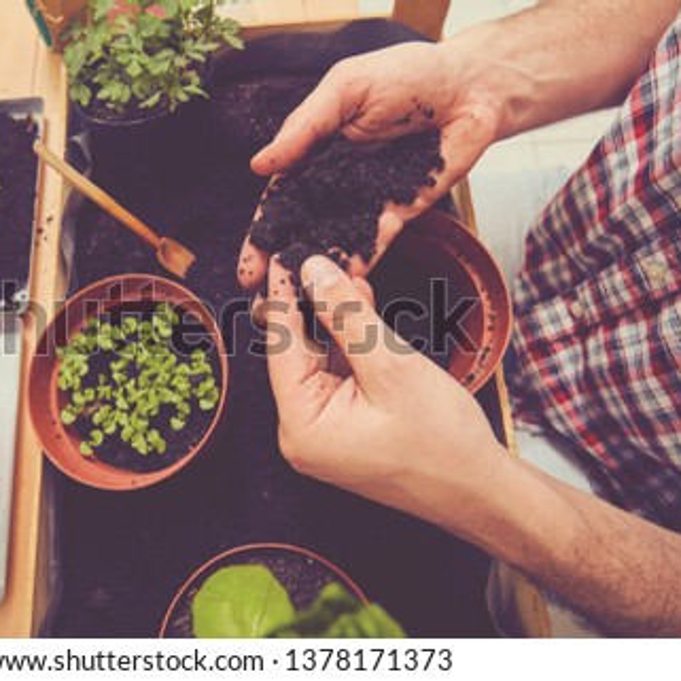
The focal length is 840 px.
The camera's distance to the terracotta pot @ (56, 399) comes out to 54.9cm.
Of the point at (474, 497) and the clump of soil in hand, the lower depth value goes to the point at (474, 497).
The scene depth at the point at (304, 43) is 61.8cm.
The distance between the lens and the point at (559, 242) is 58.0cm.
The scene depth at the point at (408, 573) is 55.6cm.
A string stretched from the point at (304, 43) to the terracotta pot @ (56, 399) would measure 31.5cm.
